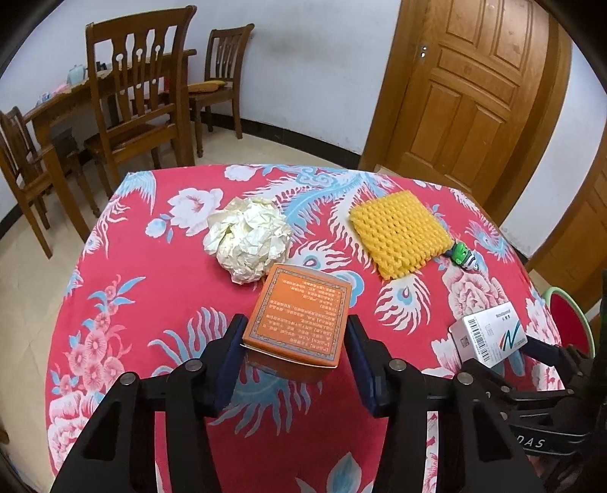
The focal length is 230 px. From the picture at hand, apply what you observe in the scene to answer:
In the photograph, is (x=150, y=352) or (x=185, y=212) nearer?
(x=150, y=352)

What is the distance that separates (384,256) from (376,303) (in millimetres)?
39

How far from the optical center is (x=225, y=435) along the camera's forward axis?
0.099 meters

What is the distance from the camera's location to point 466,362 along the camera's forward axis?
132 mm

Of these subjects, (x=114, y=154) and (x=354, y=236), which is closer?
(x=354, y=236)

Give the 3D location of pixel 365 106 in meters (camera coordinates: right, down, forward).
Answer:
(0.382, -0.880, 1.100)

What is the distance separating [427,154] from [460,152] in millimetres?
237

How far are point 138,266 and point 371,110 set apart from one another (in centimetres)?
138.4

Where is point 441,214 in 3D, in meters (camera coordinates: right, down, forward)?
(0.192, -0.060, 0.269)

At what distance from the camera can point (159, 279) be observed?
0.514 feet

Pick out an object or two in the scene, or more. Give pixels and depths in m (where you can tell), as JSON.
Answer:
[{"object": "printed panel", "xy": [301, 321], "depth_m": 0.105}, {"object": "panelled wooden door", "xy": [474, 87]}]

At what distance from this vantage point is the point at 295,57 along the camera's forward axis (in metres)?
1.054

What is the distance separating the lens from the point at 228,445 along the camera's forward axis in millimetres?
95

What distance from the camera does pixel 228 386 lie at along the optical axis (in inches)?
3.07

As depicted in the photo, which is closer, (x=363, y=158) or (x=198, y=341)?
(x=198, y=341)

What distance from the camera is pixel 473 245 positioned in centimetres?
23.8

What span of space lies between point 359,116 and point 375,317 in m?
1.367

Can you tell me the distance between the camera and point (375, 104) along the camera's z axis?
1.058 meters
